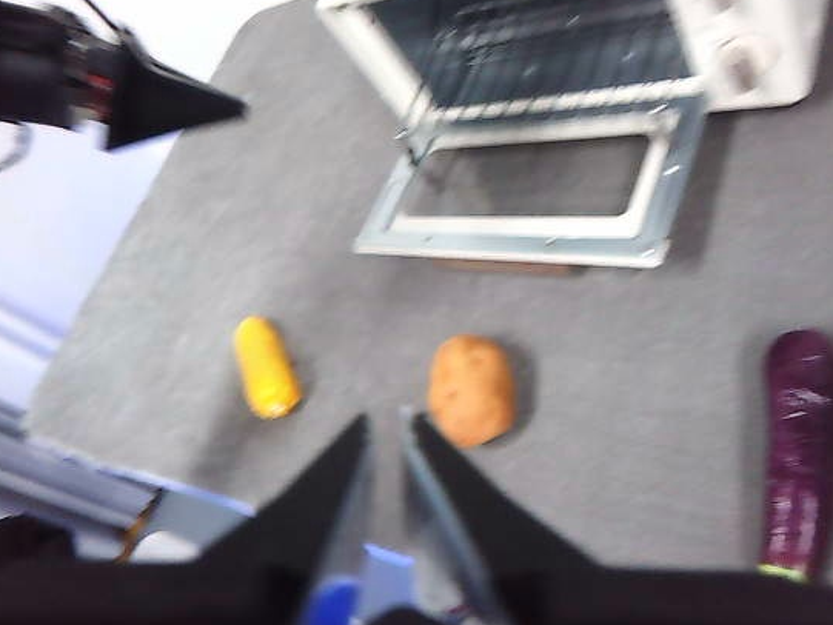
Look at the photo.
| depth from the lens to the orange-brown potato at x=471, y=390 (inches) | 19.7 |
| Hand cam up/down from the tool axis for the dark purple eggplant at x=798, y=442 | down |
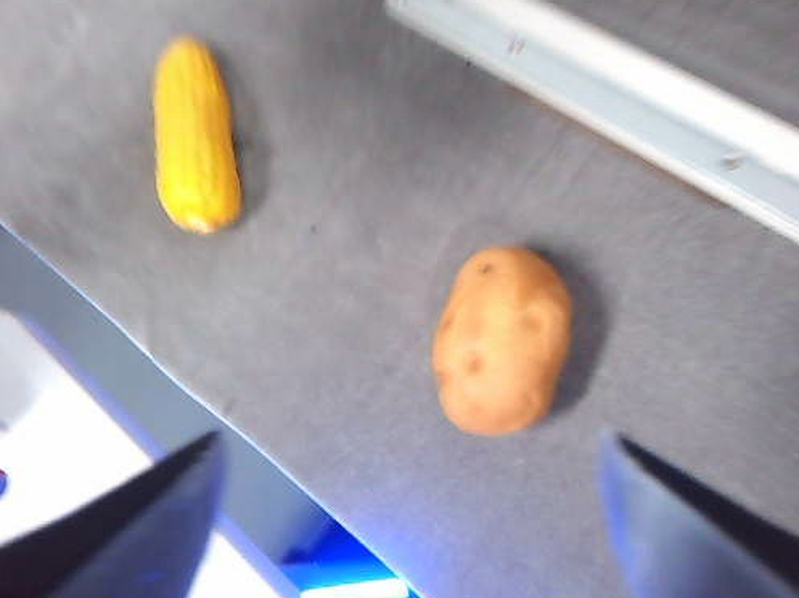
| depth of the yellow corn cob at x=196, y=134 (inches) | 17.3 |
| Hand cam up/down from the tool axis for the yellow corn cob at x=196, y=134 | up |
